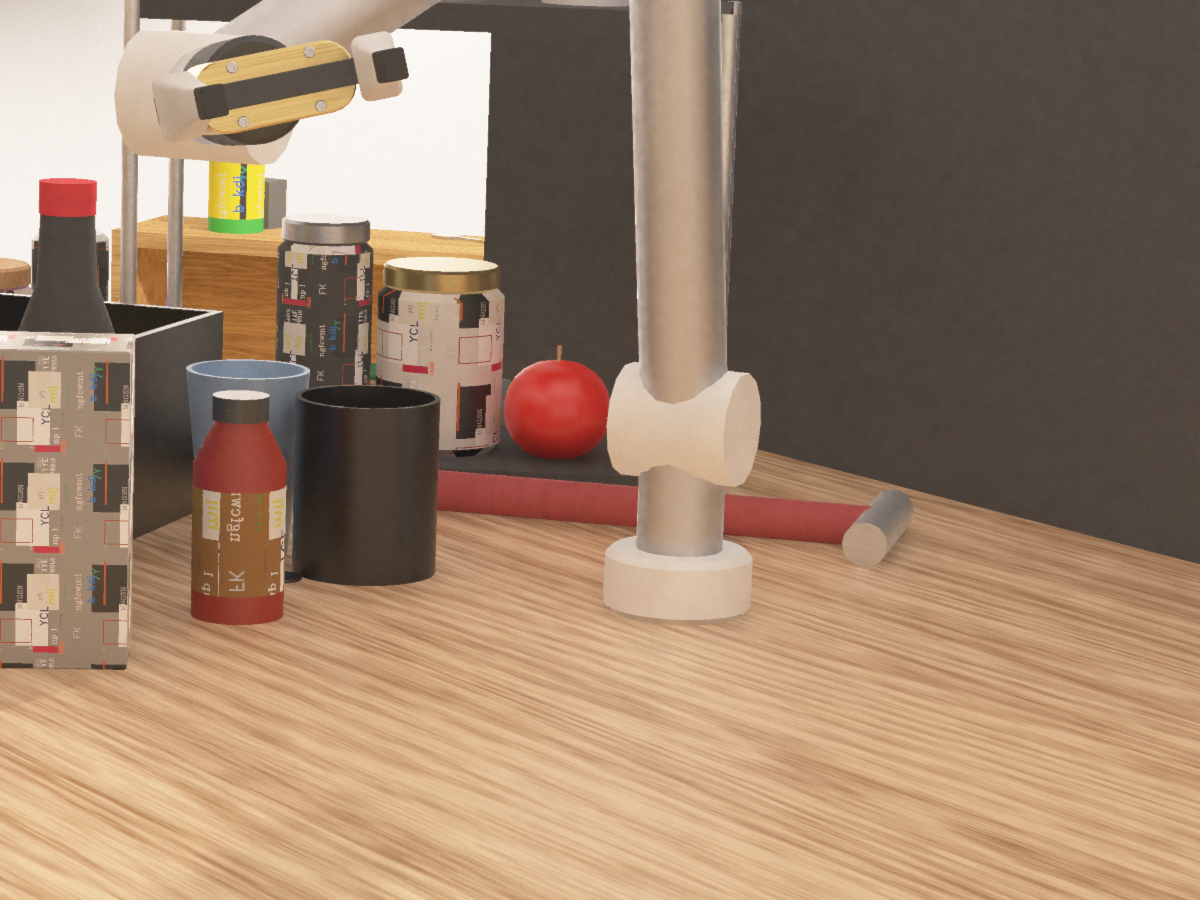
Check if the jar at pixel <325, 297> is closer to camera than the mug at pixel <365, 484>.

No.

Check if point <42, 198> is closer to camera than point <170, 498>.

Yes.

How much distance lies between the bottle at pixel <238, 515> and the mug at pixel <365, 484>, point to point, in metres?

Roughly 0.12 metres.

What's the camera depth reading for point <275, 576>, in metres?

The camera is 1.80 metres from point <275, 576>.

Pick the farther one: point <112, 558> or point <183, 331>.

Point <183, 331>, it's more distant.

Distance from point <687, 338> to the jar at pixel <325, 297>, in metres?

Close to 0.45 metres.

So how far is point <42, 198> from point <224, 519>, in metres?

It comes to 0.19 metres.

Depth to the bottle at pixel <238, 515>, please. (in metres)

1.78 metres from the camera.

